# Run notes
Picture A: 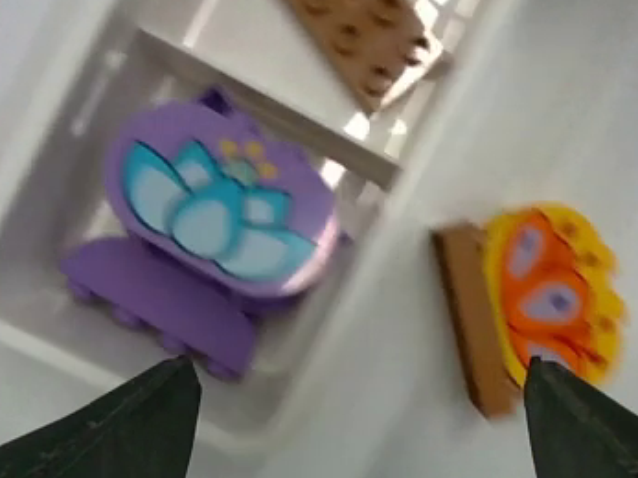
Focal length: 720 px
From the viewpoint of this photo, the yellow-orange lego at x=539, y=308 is 224 mm away.
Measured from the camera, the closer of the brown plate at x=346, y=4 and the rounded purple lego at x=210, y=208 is the rounded purple lego.
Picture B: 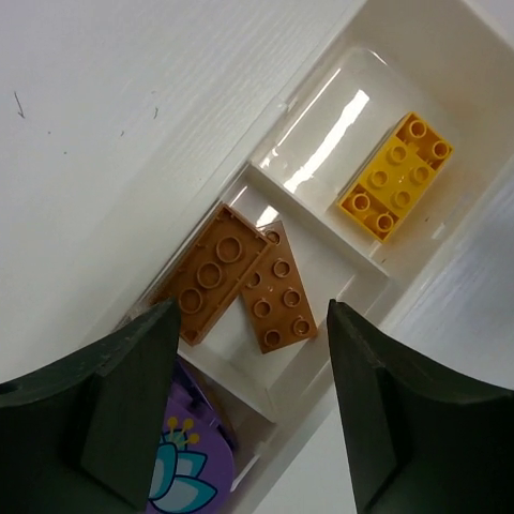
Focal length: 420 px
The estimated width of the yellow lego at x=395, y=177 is 33 mm.
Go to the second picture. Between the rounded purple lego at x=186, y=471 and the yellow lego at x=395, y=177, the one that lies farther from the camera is the yellow lego.
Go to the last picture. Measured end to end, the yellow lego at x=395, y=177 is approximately 60 mm.
